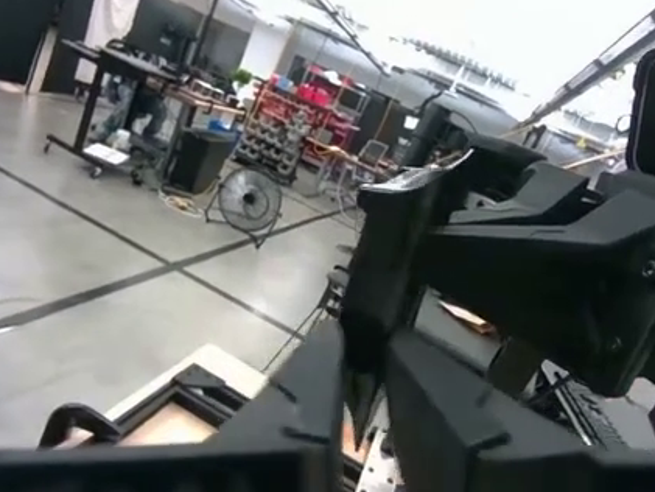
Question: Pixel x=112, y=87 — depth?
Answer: around 422 cm

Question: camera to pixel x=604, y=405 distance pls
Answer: around 116 cm

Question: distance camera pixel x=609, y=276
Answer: around 15 cm

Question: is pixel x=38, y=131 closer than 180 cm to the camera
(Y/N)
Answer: N

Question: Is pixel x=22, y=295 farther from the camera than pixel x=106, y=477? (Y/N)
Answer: Y

